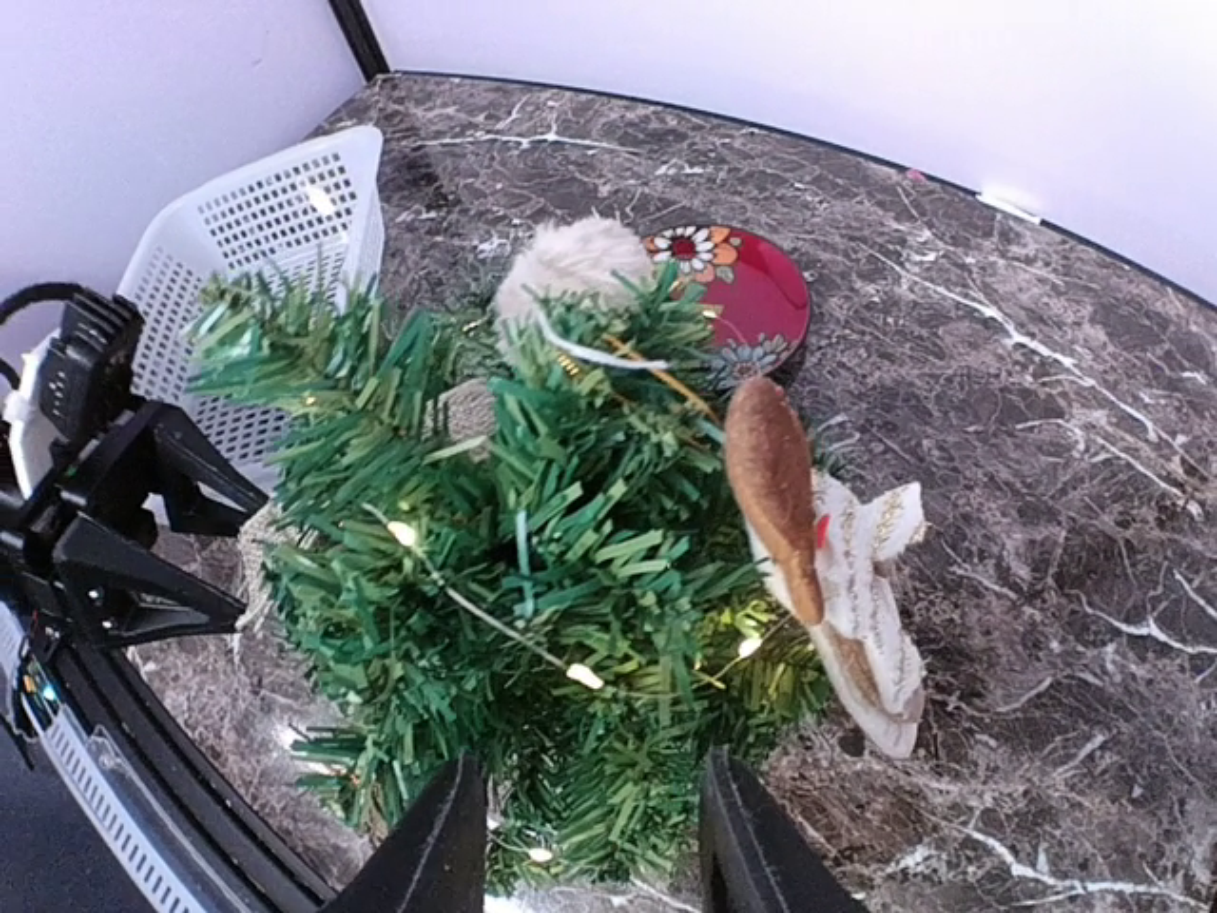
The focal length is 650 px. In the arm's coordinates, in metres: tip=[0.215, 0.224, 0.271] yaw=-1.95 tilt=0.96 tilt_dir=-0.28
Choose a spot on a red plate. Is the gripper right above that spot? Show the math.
Red plate: at (757, 299)
Where the gripper would land: (633, 788)
Offset right in the image ≈ 0.083 m
Offset up in the image ≈ 0.318 m
Image right, in the arm's axes = (cos(yaw), sin(yaw)) = (cos(-1.95), sin(-1.95)) = (-0.370, -0.929)
Image up, in the arm's axes = (-sin(yaw), cos(yaw)) = (0.929, -0.370)
Move = offset right × image right + offset up × image up = 0.083 × (-0.370, -0.929) + 0.318 × (0.929, -0.370) = (0.265, -0.195) m
Goal = tip + move = (0.215, 0.224) + (0.265, -0.195) = (0.480, 0.029) m
Length of the move = √(0.265² + (-0.195)²) = 0.329 m
Lined up (within 0.02 m)? 0.329 ≥ 0.02, so no
